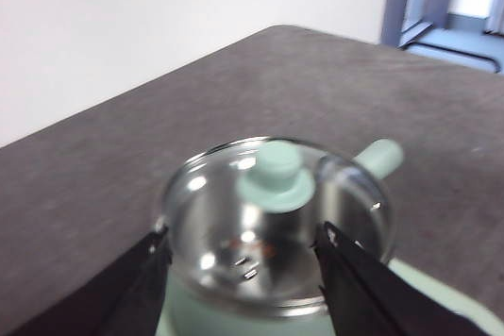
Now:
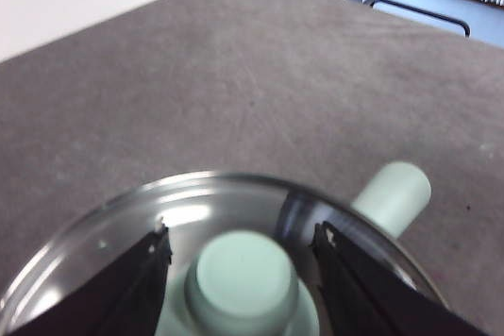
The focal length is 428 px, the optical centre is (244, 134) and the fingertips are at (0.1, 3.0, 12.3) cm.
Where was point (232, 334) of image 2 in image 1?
[273, 172]
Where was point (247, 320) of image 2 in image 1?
[280, 165]
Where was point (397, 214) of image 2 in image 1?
[378, 166]
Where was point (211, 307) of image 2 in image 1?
[264, 162]
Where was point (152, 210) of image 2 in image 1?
[232, 158]
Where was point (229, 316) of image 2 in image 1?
[272, 164]
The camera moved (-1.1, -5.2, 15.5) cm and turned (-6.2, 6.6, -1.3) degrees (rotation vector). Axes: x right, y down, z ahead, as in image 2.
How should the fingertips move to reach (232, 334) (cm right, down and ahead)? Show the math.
In image 1: (273, 172)
Lens distortion: small
Corrected for the turn = (273, 172) rotated by (6.2, -6.6, 1.3) degrees = (223, 126)
Shift in y = 126 - 334 = -208 px
Pixels from centre = 126 - 134 = -8 px
Depth = (focal length * move down - pixels from centre * move ahead) / shift = (428 * (-5.2) - (-8) * 15.5) / (-208) = (-2225.6 - (-124)) / (-208) = -2101.6 / (-208) = 10.1 cm
Right of the camera = (x - centre x) * depth / focal length = (232 - 244) * 10.1 / 428 = -0.3 cm
Down from the camera = (y - centre y) * depth / focal length = (334 - 134) * 10.1 / 428 = 4.7 cm
Offset = (right, down, depth) - fingertips = (-0.3, 4.7, 10.1) - (0.1, 3.0, 12.3) = (-0.4, 1.7, -2.2) cm
Between the fingers? maybe
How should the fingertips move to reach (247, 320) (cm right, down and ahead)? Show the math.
In image 1: (280, 165)
Lens distortion: small
Corrected for the turn = (280, 165) rotated by (6.2, -6.6, 1.3) degrees = (230, 119)
Shift in y = 119 - 320 = -201 px
Pixels from centre = 119 - 134 = -15 px
Depth = (focal length * move down - pixels from centre * move ahead) / shift = (428 * (-5.2) - (-15) * 15.5) / (-201) = (-2225.6 - (-232.5)) / (-201) = -1993.1 / (-201) = 9.9 cm
Right of the camera = (x - centre x) * depth / focal length = (247 - 244) * 9.9 / 428 = 0.1 cm
Down from the camera = (y - centre y) * depth / focal length = (320 - 134) * 9.9 / 428 = 4.3 cm
Offset = (right, down, depth) - fingertips = (0.1, 4.3, 9.9) - (0.1, 3.0, 12.3) = (0.0, 1.3, -2.4) cm
Between the fingers? maybe
